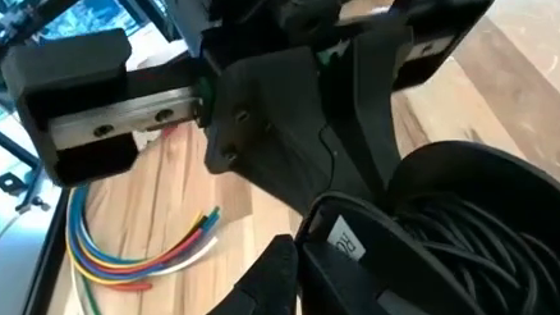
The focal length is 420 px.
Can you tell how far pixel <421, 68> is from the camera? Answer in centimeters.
About 20.8 centimeters.

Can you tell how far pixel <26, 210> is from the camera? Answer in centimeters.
About 253.2 centimeters.

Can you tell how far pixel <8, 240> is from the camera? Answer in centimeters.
About 240.8 centimeters.

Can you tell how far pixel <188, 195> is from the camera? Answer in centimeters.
About 45.6 centimeters.

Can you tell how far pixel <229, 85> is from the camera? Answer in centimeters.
About 12.7 centimeters.

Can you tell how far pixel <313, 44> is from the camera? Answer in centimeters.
About 14.9 centimeters.

